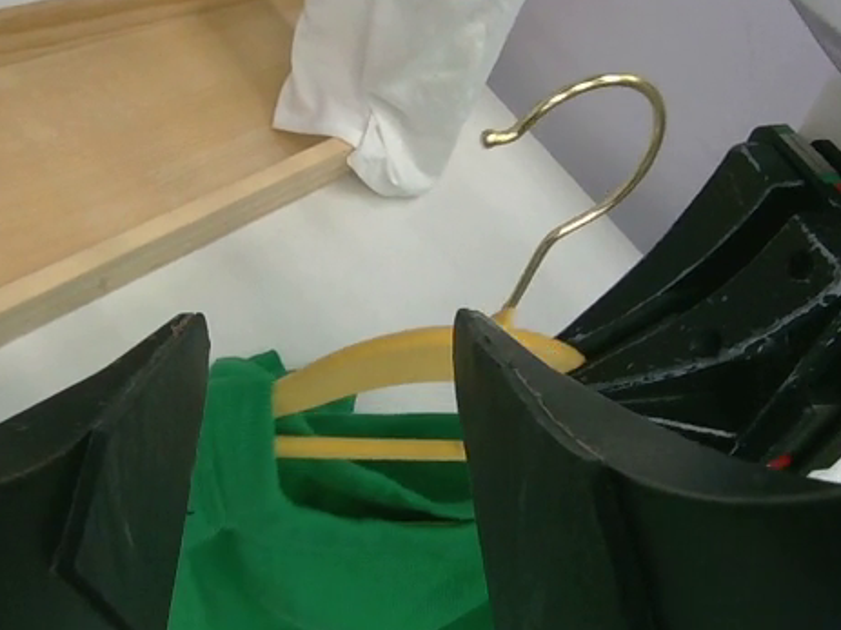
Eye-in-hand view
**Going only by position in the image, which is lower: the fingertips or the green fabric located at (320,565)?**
The green fabric located at (320,565).

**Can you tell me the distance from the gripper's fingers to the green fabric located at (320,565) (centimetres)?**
15.4 cm.

